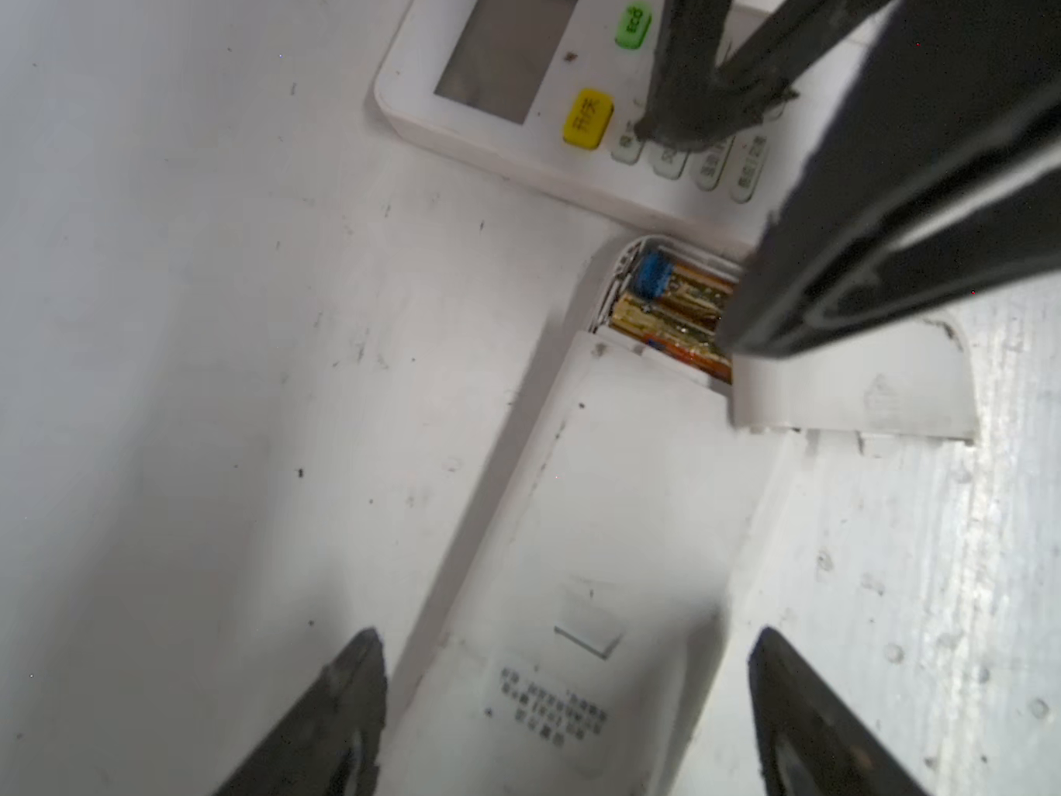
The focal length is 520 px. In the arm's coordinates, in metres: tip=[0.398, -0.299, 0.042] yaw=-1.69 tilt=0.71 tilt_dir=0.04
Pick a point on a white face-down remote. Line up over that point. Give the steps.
White face-down remote: at (595, 513)
Where the gripper would land: (565, 638)
Error right in the image ≈ 0.006 m
Error up in the image ≈ 0.023 m
Image right, in the arm's axes = (cos(yaw), sin(yaw)) = (cos(-1.69), sin(-1.69)) = (-0.119, -0.993)
Image up, in the arm's axes = (-sin(yaw), cos(yaw)) = (0.993, -0.119)
Move = error right × image right + error up × image up = 0.006 × (-0.119, -0.993) + 0.023 × (0.993, -0.119) = (0.022, -0.009) m
Target = tip + move = (0.398, -0.299) + (0.022, -0.009) = (0.420, -0.308) m
Distance to move = √(0.022² + (-0.009)²) = 0.024 m
Lined up to begin with (within 0.02 m)? 0.024 ≥ 0.02, so no
